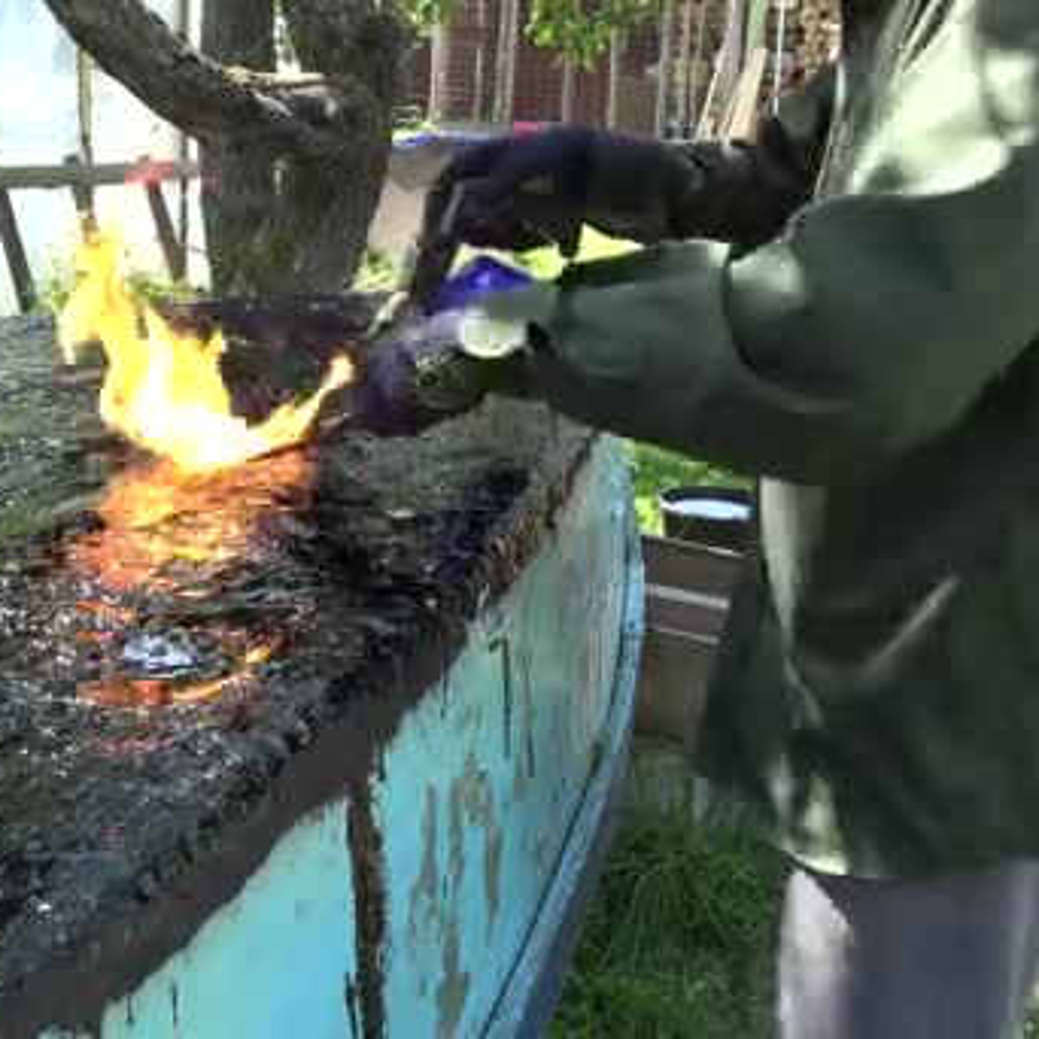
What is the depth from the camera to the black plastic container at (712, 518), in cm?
459.2
